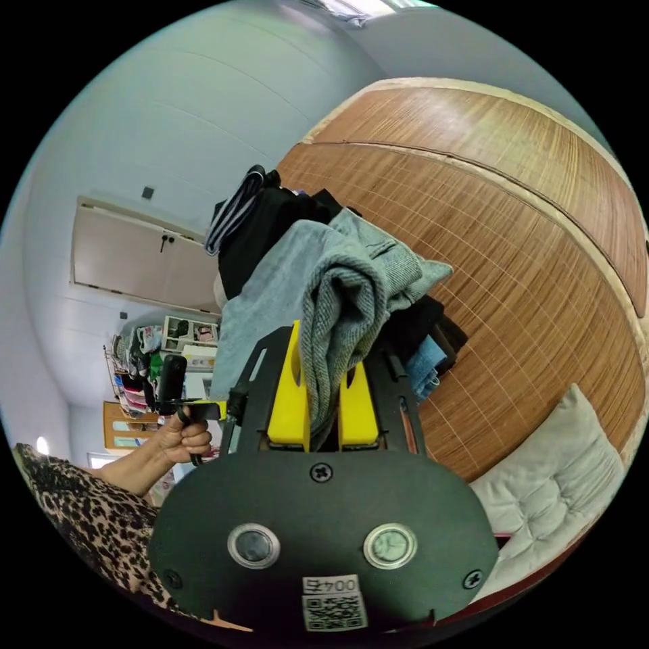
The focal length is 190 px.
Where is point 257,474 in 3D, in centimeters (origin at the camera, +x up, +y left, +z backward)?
(-4.2, 1.9, -4.3)

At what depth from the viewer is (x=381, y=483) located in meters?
0.041

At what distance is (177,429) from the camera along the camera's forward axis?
0.673ft

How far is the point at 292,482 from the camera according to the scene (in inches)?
1.65

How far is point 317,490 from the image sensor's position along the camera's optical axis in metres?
0.040

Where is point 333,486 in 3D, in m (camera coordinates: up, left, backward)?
(-0.044, -0.003, -0.041)

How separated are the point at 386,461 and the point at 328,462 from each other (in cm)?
1.7

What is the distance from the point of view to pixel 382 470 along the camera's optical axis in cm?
4.4

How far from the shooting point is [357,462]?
46 mm

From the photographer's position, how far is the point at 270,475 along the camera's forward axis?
43 millimetres

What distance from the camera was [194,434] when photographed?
213 mm

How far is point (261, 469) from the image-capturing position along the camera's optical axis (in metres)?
0.044

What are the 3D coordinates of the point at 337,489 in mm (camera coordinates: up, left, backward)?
(-44, -4, -40)
